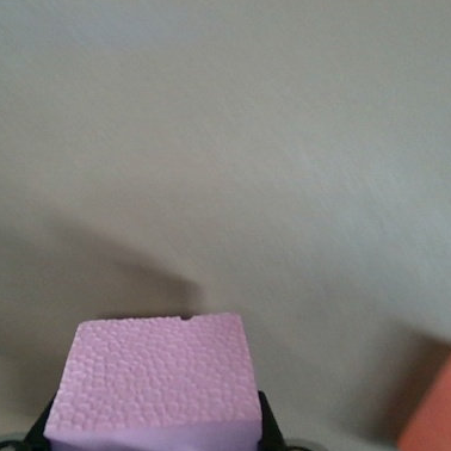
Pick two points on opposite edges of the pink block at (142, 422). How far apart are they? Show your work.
True size ≈ 5.6 cm
Edge pixels: (47, 422), (260, 422)
Apparent size = 260 − 47 = 213 px
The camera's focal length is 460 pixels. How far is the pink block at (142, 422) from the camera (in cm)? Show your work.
Depth = focal length × true size / apparent size = 460 × 5.6 / 213 = 12.1 cm
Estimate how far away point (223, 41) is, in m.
0.166
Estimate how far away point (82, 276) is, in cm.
18.5
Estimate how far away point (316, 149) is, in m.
0.181
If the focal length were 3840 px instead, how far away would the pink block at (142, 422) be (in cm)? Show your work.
Depth = focal length × true size / apparent size = 3840 × 5.6 / 213 = 101.0 cm
